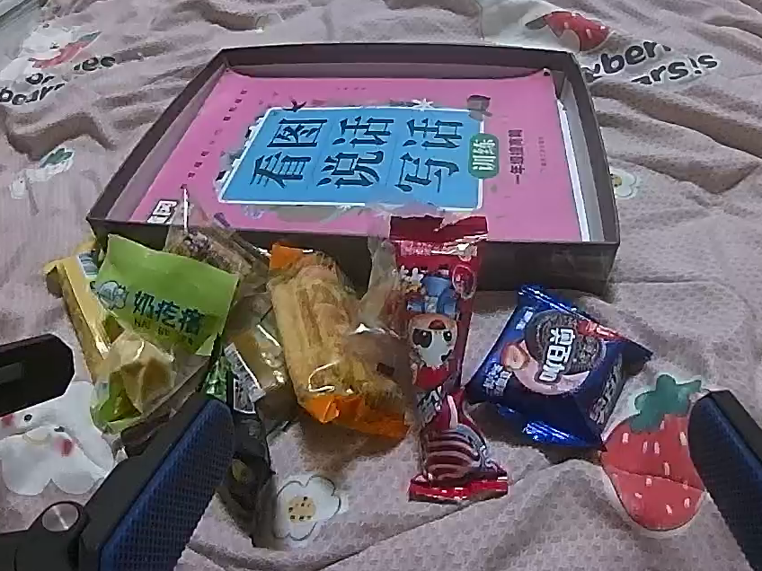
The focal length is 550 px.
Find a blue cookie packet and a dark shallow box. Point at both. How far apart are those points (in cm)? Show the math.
Blue cookie packet: pixel (553, 373), depth: about 22.0 cm
Dark shallow box: pixel (578, 263), depth: about 27.4 cm
Offset in the image plane: about 4.7 cm
Depth offset = 27.4 - 22.0 = 5.4 cm
Straight-line distance = sqrt(offset in the image plane^2 + depth offset^2) = sqrt(4.7^2 + 5.4^2) = 7.2 cm
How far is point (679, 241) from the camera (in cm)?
30.3
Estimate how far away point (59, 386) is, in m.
0.13
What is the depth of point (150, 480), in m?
0.07
